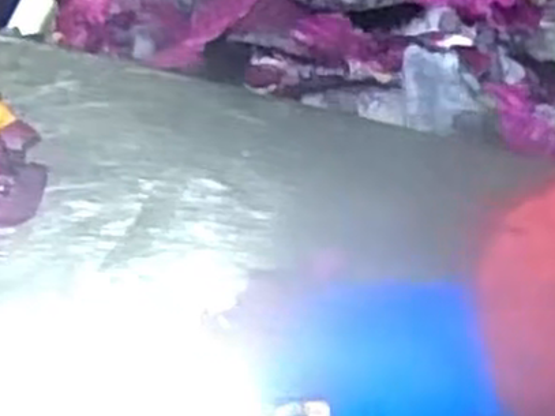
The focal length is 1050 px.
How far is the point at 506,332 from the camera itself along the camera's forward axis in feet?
1.15

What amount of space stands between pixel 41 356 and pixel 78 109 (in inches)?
5.41

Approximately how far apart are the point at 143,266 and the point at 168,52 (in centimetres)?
27.0

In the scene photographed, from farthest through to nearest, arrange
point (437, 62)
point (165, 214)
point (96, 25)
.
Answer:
point (96, 25)
point (437, 62)
point (165, 214)

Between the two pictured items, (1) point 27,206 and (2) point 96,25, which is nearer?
(1) point 27,206

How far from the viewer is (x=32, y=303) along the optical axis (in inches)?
19.99

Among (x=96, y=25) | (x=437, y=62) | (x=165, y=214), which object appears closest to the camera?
(x=165, y=214)

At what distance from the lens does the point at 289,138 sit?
0.54 metres

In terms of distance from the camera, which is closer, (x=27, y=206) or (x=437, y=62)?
(x=27, y=206)

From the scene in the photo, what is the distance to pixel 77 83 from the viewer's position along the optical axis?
0.57 metres

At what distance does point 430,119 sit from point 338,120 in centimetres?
11.1

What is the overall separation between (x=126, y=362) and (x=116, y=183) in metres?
0.10

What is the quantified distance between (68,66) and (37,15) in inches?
12.04

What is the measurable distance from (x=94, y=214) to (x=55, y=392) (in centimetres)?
9.3

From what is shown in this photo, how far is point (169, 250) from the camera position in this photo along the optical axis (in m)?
0.52

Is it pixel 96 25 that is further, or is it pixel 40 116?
pixel 96 25

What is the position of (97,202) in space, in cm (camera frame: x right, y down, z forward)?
(-9.1, -0.3, 53.5)

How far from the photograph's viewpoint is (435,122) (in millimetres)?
633

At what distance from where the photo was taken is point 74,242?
20.60 inches

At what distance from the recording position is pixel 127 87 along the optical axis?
56.5 cm

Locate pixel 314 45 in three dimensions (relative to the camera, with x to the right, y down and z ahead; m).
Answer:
(0.026, -0.112, 0.729)

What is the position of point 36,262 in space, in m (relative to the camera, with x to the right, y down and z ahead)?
(-0.117, 0.027, 0.518)

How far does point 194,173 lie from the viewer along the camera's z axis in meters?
0.54
